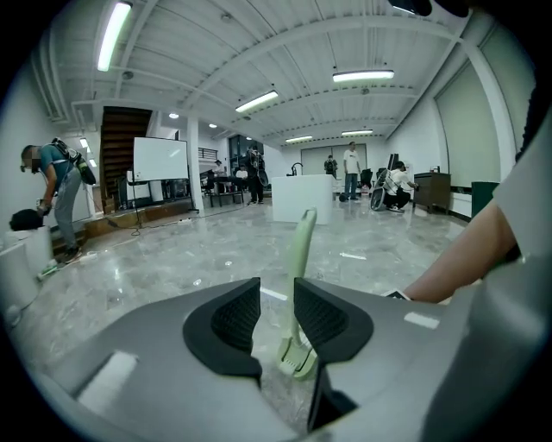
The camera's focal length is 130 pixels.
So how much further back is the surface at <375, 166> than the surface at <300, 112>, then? 1.53 metres
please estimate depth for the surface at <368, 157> 5.10 metres
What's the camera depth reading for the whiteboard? 1.97 metres
